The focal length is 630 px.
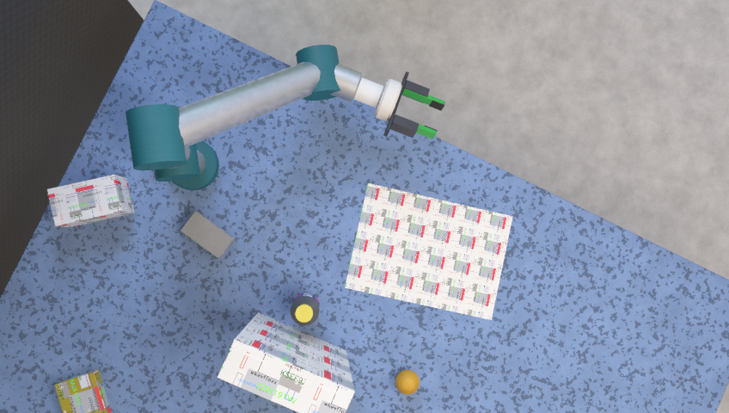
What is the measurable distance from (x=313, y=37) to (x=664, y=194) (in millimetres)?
1187

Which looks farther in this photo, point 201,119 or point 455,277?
point 455,277

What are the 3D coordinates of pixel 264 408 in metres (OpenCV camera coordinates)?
(-0.192, 0.386, 1.215)

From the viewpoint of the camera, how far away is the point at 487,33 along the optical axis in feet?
6.425

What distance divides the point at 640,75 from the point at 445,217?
43.21 inches

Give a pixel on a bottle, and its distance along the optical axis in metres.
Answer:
(305, 309), 1.096 metres

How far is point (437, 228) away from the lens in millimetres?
1255

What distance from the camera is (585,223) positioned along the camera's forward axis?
1.276 meters

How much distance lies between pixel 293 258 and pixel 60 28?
0.620m

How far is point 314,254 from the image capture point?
4.059 feet

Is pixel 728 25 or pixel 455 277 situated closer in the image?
pixel 455 277

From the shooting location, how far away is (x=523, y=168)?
6.376ft

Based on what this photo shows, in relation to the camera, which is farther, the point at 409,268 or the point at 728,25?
the point at 728,25

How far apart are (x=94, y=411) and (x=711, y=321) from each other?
1215 mm

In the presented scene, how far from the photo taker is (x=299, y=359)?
951 millimetres

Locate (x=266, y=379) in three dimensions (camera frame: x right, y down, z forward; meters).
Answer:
(-0.137, 0.242, 0.889)

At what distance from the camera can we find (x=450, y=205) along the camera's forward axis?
1.260 metres

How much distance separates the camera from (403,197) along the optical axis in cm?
125.4

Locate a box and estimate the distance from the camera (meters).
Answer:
[90,201], 1.139 meters
